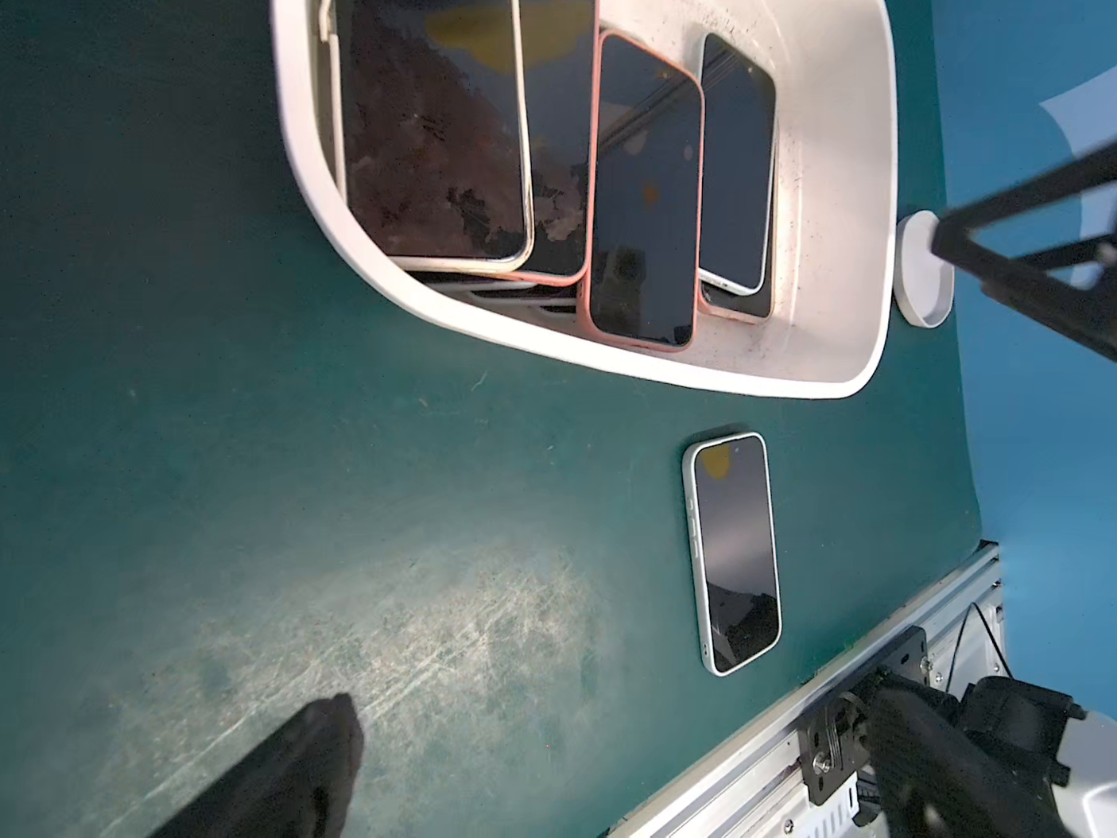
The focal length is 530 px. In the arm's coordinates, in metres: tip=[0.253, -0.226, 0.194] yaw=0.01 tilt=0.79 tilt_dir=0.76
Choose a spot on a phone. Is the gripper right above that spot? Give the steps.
Phone: pixel (730, 511)
Going straight down, the gripper lands at: (376, 534)
Gap right in the image ≈ 0.224 m
Gap up in the image ≈ -0.011 m, ignoring height (the point only appears above the landing spot because of the viewpoint)
Image right, in the arm's axes = (cos(yaw), sin(yaw)) = (cos(0.01), sin(0.01)) = (1.000, 0.010)
Image up, in the arm's axes = (-sin(yaw), cos(yaw)) = (-0.010, 1.000)
Move = gap right * image right + gap up * image up = 0.224 * (1.000, 0.010) + (-0.011) * (-0.010, 1.000) = (0.224, -0.009) m
Goal = tip + move = (0.253, -0.226) + (0.224, -0.009) = (0.477, -0.235) m
Length of the move = sqrt(0.224^2 + (-0.009)^2) = 0.224 m
Lined up (within 0.02 m)? 0.224 >= 0.02, so no
